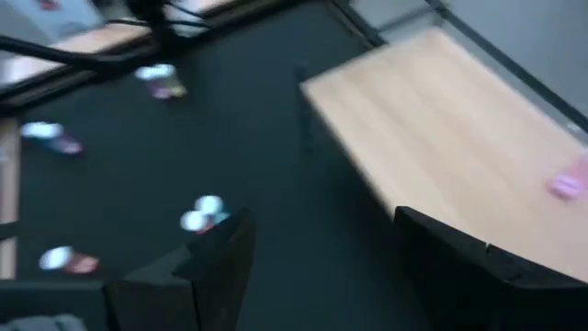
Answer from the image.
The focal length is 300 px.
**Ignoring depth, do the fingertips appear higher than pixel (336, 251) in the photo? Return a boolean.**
True.

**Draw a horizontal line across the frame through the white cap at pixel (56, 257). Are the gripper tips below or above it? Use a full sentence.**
In the frame, the gripper tips are above the white cap at pixel (56, 257).

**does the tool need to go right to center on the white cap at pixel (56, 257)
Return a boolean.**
False

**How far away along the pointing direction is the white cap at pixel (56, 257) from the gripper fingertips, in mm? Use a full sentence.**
The gripper's remaining advance to be level with the white cap at pixel (56, 257) is 219 mm.

